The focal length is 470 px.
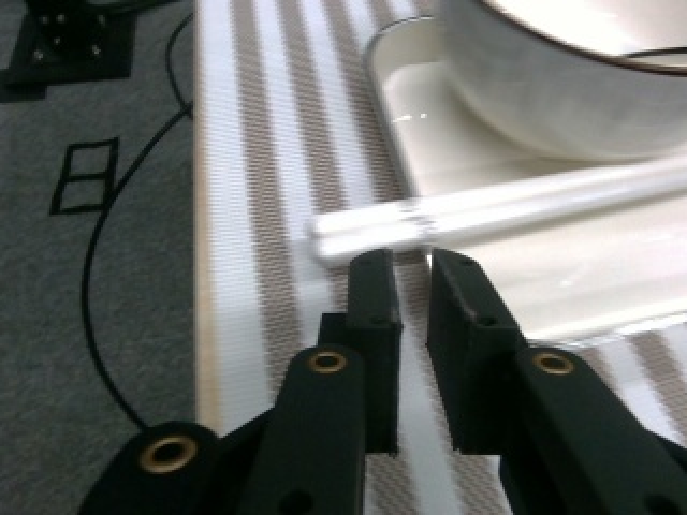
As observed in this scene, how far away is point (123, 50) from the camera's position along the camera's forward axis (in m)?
1.247

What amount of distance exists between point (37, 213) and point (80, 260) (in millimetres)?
166

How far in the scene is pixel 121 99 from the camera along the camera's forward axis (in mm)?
1166

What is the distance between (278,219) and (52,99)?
1.270 meters

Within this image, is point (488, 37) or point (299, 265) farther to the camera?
point (299, 265)

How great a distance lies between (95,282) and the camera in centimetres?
91.9

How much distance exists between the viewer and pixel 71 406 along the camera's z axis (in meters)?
0.804

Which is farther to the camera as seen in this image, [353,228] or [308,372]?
[353,228]

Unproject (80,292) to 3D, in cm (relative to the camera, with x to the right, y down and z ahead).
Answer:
(-49.7, 6.7, 90.8)

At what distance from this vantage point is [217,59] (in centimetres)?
21.1

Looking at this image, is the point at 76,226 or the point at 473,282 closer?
the point at 473,282

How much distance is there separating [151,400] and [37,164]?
632 mm

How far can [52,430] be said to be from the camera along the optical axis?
2.577 feet

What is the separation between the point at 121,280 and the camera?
919mm

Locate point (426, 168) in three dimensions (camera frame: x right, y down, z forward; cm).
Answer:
(3.2, -3.4, 17.8)

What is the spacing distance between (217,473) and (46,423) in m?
0.909

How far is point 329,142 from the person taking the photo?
18.6 centimetres

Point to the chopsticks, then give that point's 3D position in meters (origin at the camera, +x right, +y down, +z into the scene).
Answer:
[559, 198], at (0.069, -0.019, 0.145)
